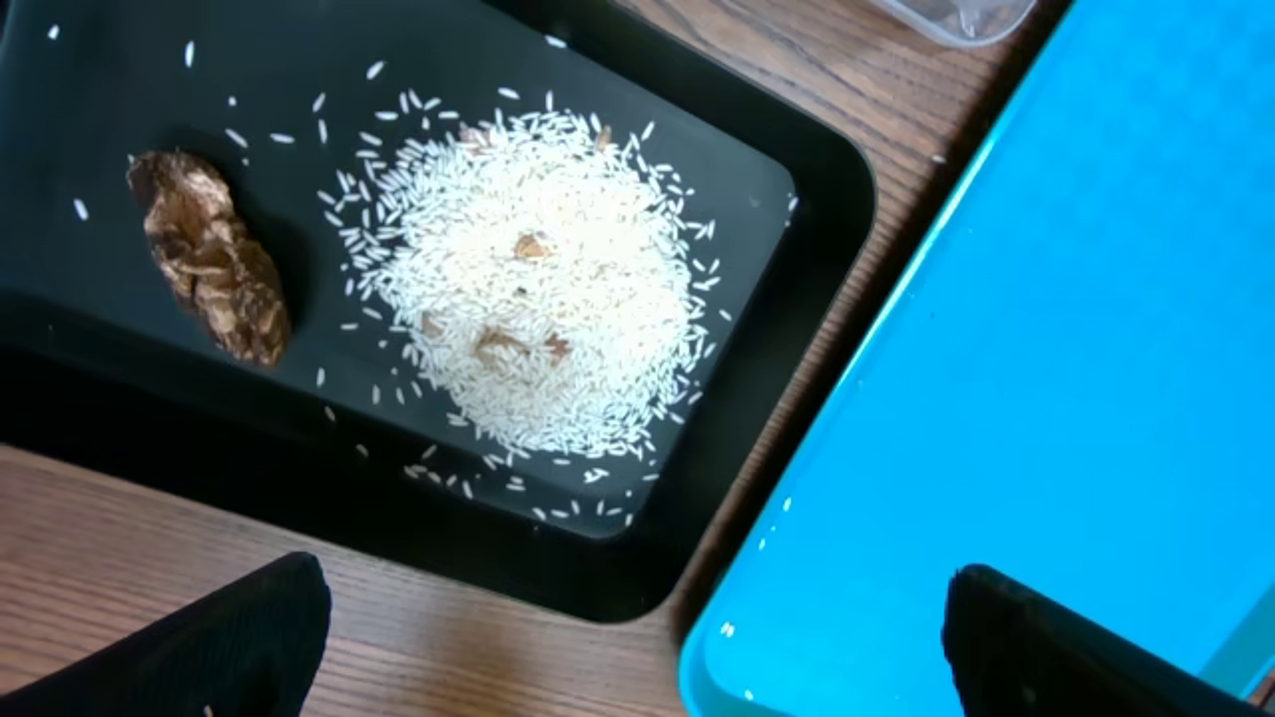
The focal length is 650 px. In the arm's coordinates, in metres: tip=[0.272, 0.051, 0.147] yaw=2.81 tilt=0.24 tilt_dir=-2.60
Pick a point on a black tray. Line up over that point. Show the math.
Black tray: pixel (130, 401)
Going straight down, the gripper lands at: (576, 343)
Error right in the picture ≈ -0.152 m
Error up in the picture ≈ -0.016 m
Picture right, in the arm's axes = (cos(yaw), sin(yaw)) = (cos(2.81), sin(2.81)) = (-0.946, 0.326)
Picture up, in the arm's axes = (-sin(yaw), cos(yaw)) = (-0.326, -0.946)
Move = error right × picture right + error up × picture up = -0.152 × (-0.946, 0.326) + (-0.016) × (-0.326, -0.946) = (0.149, -0.034) m
Target = tip + move = (0.272, 0.051) + (0.149, -0.034) = (0.421, 0.017) m
Distance to move = √(0.149² + (-0.034)²) = 0.153 m
Lined up before moving (within 0.02 m)? 0.153 ≥ 0.02, so no
